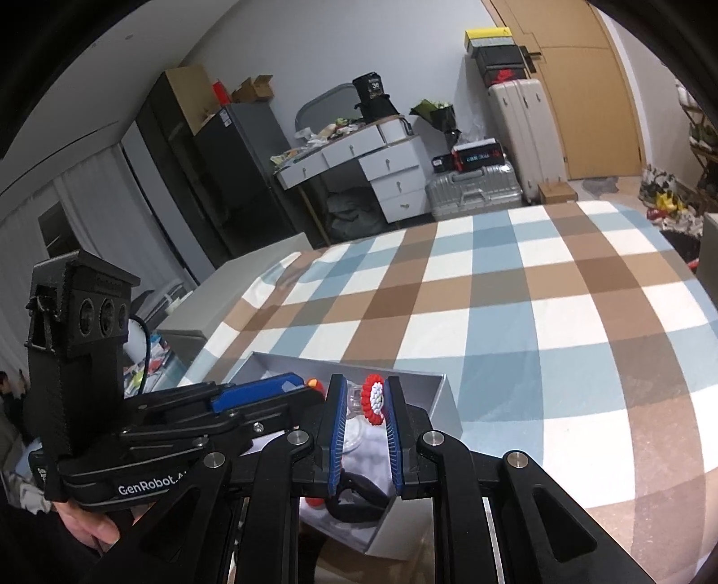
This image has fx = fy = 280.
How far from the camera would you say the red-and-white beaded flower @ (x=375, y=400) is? From where the picture was taken, the red-and-white beaded flower @ (x=375, y=400) is about 11.5 cm away.
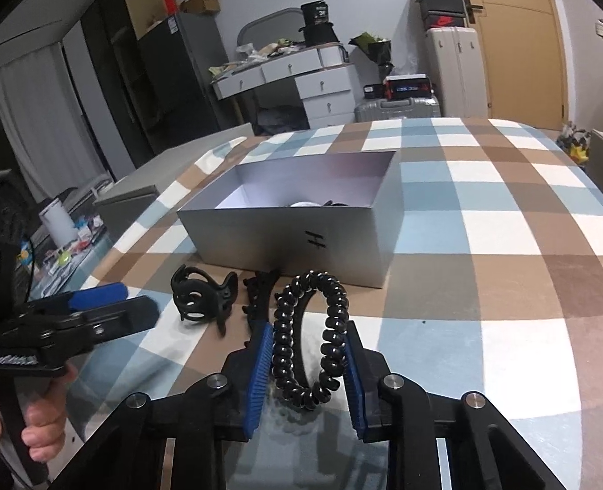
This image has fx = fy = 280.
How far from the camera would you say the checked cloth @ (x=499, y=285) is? From where the picture was taken, the checked cloth @ (x=499, y=285) is about 15.0 cm away.
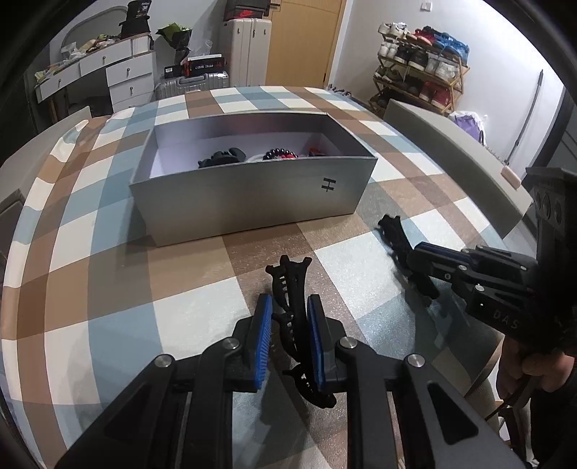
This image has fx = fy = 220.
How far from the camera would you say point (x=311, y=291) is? From where the picture was taken, point (x=311, y=291) is about 15.5 cm away.
